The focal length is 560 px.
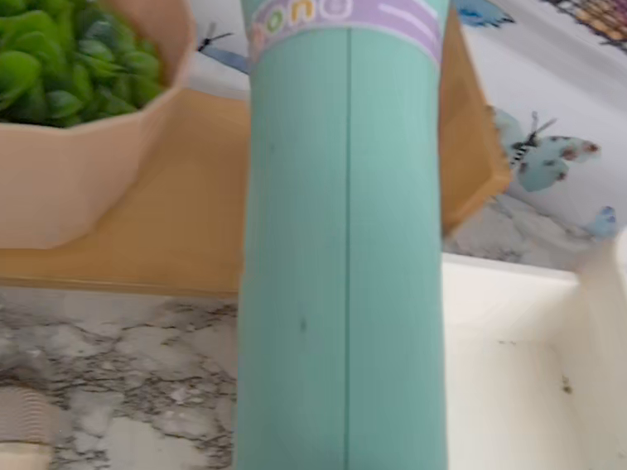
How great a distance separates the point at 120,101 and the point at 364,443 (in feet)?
0.661

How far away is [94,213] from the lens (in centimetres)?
30.2

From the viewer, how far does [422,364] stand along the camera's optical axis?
0.081 metres

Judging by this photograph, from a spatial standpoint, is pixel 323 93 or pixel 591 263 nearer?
pixel 323 93

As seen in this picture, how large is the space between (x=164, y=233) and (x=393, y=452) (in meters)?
0.292

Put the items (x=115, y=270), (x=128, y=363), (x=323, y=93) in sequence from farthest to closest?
(x=128, y=363) → (x=115, y=270) → (x=323, y=93)

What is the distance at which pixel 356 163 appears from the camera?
0.086 m

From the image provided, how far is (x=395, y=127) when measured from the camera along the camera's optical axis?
0.090 metres

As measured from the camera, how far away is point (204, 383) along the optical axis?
395mm

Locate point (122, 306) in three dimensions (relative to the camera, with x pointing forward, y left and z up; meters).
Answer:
(0.394, 0.132, -0.047)

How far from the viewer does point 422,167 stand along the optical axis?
9.2cm

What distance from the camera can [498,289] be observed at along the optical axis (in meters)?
0.253

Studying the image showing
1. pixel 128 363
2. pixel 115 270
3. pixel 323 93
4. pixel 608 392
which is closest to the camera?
pixel 323 93

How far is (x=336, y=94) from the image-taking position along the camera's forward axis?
0.090 metres

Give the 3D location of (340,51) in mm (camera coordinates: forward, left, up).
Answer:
(92, -5, 28)

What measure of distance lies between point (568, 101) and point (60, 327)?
1.637ft

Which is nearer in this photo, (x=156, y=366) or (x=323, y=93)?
(x=323, y=93)

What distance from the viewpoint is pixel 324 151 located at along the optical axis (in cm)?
8.7

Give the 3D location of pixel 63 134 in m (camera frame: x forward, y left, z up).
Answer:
(0.208, 0.092, 0.035)

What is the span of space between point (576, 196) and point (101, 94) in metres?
0.592

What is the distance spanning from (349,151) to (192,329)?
0.344 m

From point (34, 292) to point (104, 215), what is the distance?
8.4 centimetres
